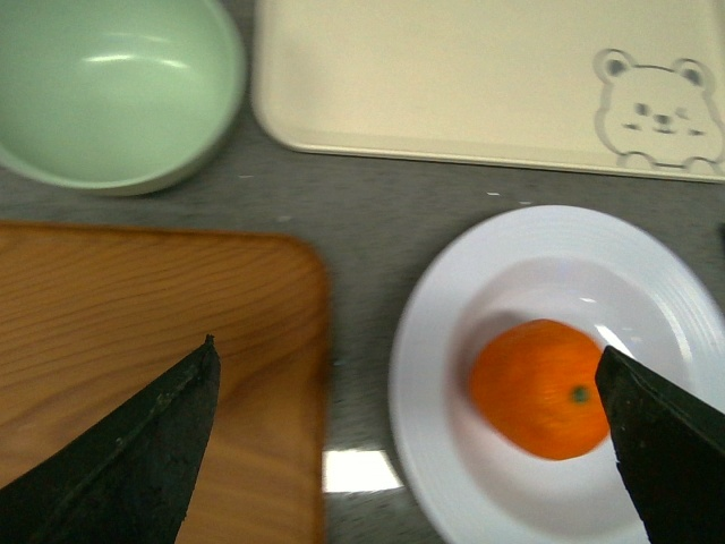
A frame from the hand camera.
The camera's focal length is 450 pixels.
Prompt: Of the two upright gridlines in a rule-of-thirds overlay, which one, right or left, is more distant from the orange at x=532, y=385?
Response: left

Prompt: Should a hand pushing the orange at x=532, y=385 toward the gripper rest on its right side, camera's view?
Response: yes

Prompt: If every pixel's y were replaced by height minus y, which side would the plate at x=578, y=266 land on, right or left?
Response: right

